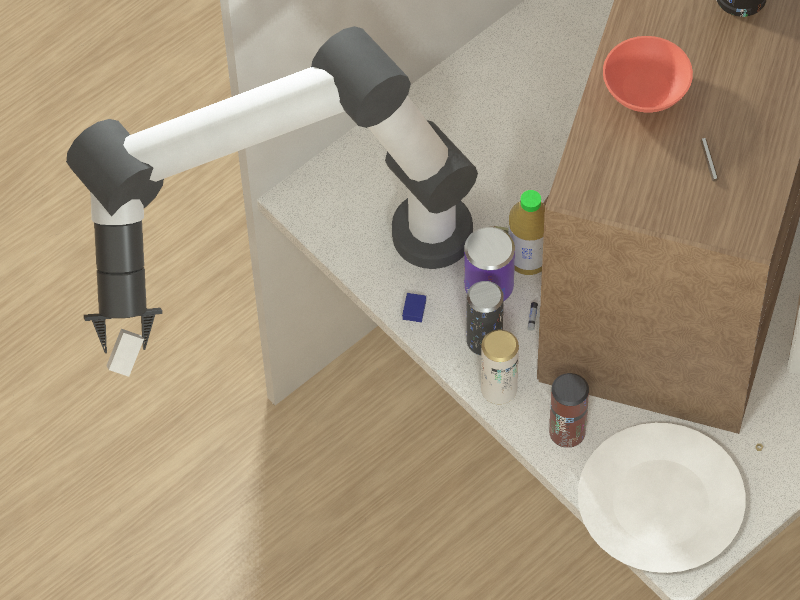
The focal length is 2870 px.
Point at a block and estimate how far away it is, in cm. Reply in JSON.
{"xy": [125, 352], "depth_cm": 396.7}
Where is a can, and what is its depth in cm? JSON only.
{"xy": [490, 259], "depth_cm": 418.0}
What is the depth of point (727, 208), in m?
3.793
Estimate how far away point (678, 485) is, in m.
4.105
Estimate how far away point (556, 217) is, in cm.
380.6
